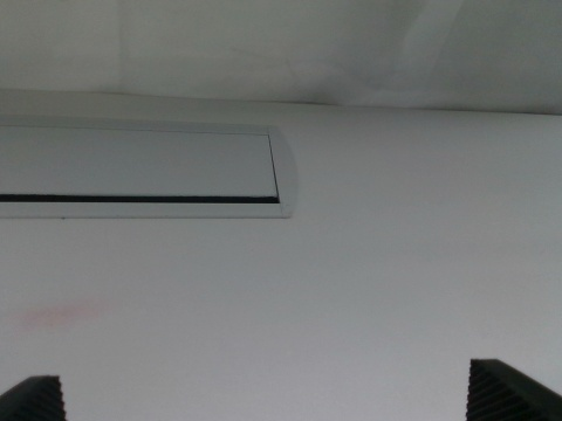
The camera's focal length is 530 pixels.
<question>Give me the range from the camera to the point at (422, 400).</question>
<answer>380 mm</answer>
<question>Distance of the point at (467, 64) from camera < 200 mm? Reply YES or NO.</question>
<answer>NO</answer>
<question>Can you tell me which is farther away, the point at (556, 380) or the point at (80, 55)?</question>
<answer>the point at (80, 55)</answer>
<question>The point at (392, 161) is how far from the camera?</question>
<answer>535 mm</answer>
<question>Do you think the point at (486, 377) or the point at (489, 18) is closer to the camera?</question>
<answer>the point at (486, 377)</answer>
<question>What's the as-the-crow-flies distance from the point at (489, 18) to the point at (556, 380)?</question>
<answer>350 mm</answer>
